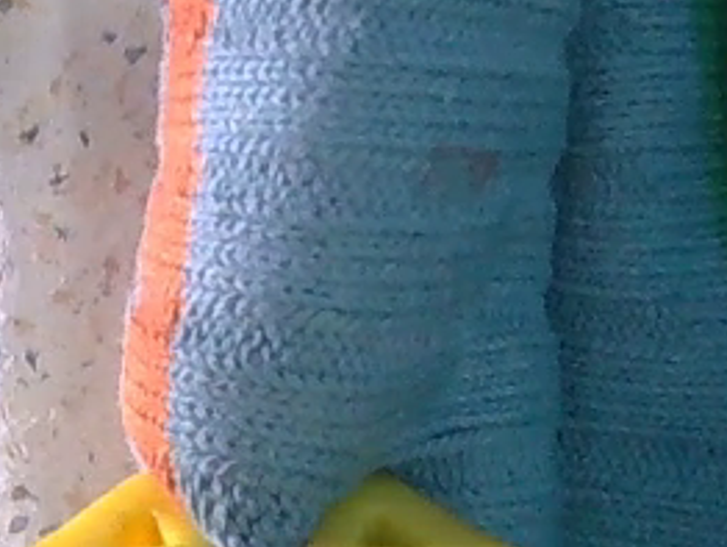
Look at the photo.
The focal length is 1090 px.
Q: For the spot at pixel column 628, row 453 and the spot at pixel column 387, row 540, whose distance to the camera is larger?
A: spot at pixel column 628, row 453
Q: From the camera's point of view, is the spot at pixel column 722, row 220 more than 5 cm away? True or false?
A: true
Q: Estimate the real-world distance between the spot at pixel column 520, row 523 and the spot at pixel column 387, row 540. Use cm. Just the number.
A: 1.6
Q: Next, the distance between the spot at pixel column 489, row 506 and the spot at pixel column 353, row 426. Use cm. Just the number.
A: 1.8
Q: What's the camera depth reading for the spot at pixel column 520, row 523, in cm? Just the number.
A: 9.6
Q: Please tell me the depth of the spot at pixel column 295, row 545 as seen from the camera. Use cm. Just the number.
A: 8.0
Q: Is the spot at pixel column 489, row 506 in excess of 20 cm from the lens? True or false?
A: false
